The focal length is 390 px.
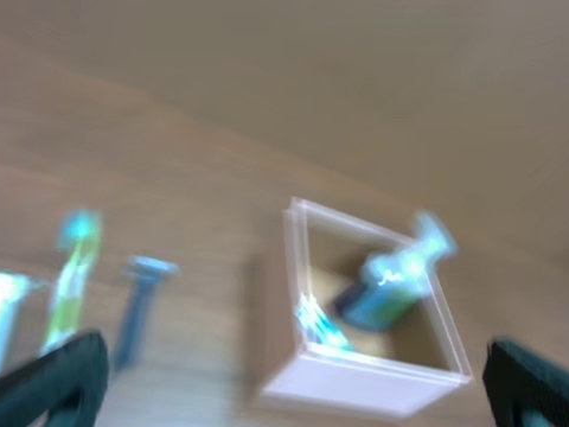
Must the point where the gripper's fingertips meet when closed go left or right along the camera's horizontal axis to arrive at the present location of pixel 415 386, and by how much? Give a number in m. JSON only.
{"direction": "right", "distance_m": 0.128}

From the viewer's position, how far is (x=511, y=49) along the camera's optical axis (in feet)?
1.948

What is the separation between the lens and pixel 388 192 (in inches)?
31.36

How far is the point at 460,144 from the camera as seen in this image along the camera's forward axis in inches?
28.17

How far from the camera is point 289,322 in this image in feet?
1.210

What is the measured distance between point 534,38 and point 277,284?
552mm

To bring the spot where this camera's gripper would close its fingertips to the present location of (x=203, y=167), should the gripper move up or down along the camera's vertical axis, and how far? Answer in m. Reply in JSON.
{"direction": "up", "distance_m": 0.103}

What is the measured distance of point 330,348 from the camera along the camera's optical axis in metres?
0.435

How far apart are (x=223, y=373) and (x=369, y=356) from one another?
19.6 cm

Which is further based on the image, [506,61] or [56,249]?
[506,61]

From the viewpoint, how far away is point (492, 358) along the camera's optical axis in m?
0.090

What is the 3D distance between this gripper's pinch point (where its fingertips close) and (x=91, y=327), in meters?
0.324

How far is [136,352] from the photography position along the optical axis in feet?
1.177

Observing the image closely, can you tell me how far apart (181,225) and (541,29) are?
1.997 ft

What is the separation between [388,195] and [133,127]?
0.503m

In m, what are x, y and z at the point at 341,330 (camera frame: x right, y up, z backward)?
(0.074, -0.149, -0.487)

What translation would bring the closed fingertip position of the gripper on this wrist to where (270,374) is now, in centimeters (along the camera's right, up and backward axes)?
(-1.6, -12.3, -28.1)

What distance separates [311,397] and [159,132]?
0.438m

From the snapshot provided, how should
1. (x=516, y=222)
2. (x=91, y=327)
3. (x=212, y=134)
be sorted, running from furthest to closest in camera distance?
(x=516, y=222) → (x=212, y=134) → (x=91, y=327)

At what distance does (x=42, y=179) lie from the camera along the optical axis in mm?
444

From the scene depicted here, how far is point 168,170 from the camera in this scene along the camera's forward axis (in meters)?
0.552

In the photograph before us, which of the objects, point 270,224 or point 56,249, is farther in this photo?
point 270,224

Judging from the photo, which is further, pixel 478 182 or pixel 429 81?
pixel 478 182

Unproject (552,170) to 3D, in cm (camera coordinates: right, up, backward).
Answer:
(55.0, 8.8, -76.1)

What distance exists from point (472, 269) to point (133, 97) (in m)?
0.704

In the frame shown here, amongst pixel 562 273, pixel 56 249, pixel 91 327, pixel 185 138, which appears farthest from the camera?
pixel 562 273

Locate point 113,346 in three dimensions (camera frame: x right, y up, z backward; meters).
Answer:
(-0.155, -0.121, -0.353)
